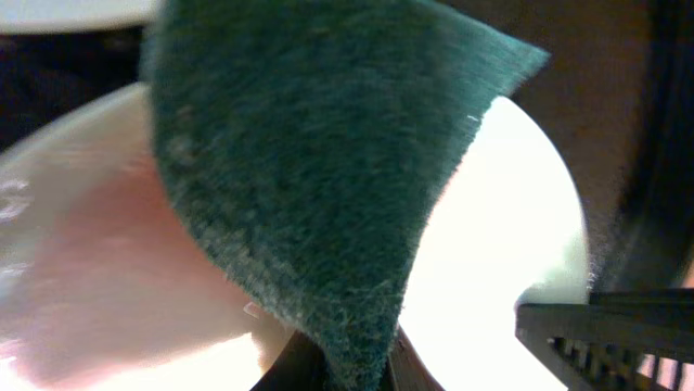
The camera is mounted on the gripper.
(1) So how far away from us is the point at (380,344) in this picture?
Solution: 70 millimetres.
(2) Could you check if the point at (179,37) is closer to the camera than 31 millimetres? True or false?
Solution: False.
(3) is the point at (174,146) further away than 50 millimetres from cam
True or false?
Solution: True.
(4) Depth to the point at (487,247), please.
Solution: 121 millimetres.
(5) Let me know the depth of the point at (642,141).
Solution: 156 millimetres.
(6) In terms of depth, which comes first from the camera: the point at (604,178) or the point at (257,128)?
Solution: The point at (257,128).
